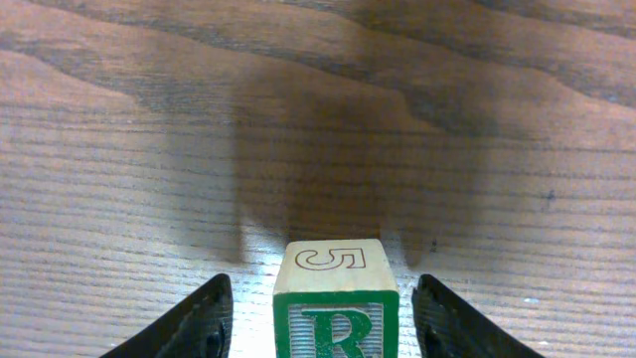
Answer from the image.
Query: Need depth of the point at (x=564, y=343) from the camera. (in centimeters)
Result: Close to 11.0 centimeters.
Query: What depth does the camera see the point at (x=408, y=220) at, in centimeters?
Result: Its depth is about 10.1 centimeters.
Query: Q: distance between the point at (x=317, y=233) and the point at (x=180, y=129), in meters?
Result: ~0.052 meters
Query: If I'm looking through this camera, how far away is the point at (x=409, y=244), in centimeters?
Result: Roughly 10.3 centimeters.
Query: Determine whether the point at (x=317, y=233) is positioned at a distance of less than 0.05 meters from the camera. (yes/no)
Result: No
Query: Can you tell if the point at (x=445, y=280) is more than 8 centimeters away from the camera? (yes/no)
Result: Yes
